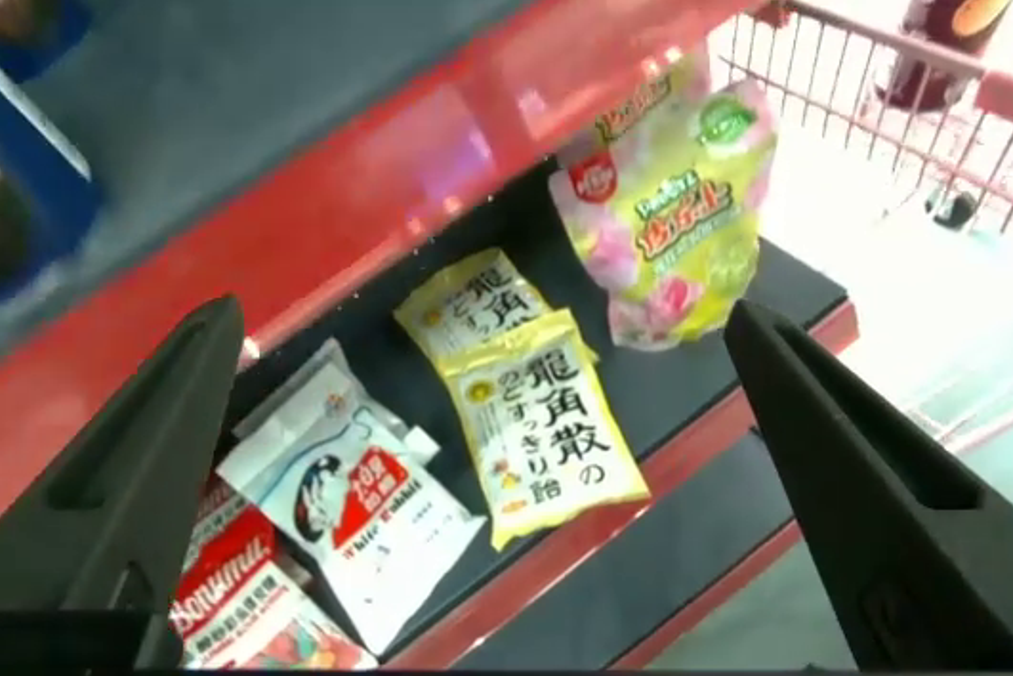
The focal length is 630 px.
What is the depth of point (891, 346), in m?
1.021
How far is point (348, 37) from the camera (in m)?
0.189
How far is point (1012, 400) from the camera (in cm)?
93.1
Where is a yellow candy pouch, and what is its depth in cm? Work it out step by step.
Location: (554, 466)
Edge pixels: (470, 450), (605, 403)
Apparent span = √((605 - 470)² + (450 - 403)²) = 143 px
True span ≈ 12.3 cm
Depth = focal length × true span / apparent span = 630 × 12.3 / 143 = 54.2 cm
